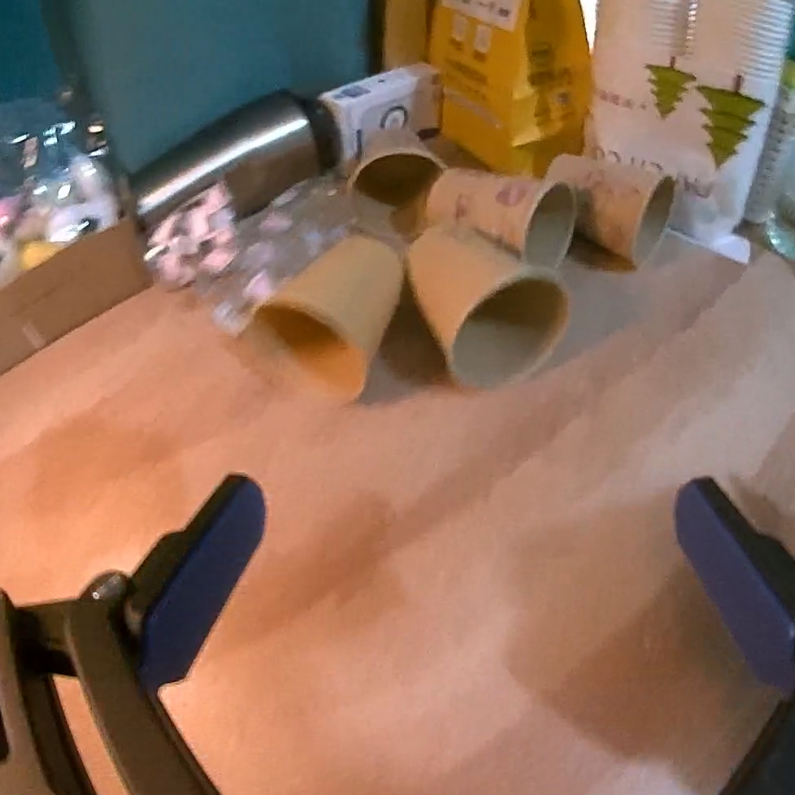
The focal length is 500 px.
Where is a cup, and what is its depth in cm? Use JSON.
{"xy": [484, 332], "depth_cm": 29.7}
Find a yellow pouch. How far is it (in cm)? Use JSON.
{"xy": [507, 35], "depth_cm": 32.4}
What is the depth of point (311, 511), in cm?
22.4
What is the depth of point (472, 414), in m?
0.265
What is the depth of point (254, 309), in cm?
23.3
